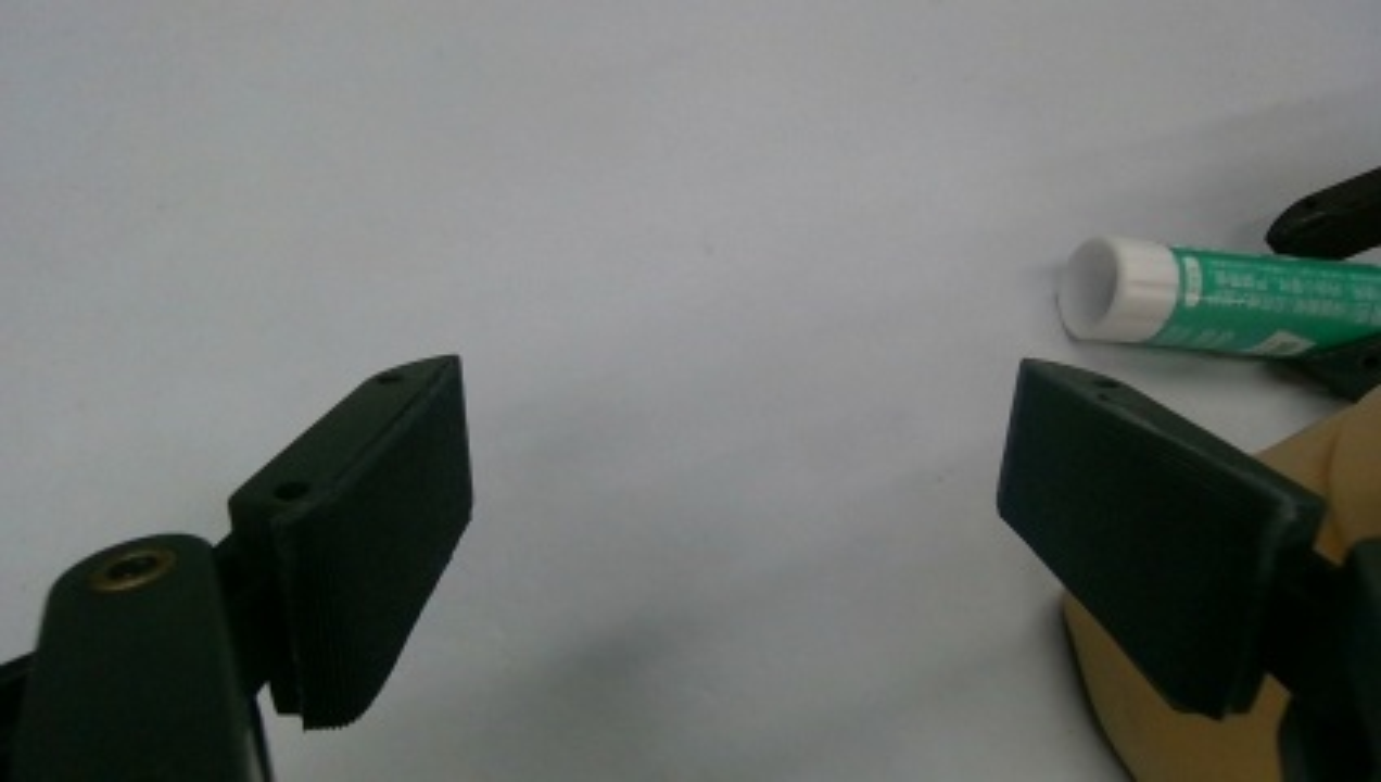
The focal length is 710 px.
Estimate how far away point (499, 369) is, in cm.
16.0
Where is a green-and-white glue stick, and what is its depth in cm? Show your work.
Location: (1154, 294)
Edge pixels: (1215, 351), (1224, 254)
Apparent span = sqrt((1224 - 1215)**2 + (351 - 254)**2) = 97 px
True span ~ 2.4 cm
Depth = focal length * true span / apparent span = 710 * 2.4 / 97 = 17.6 cm
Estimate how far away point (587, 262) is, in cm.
17.8
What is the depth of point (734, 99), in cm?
21.6
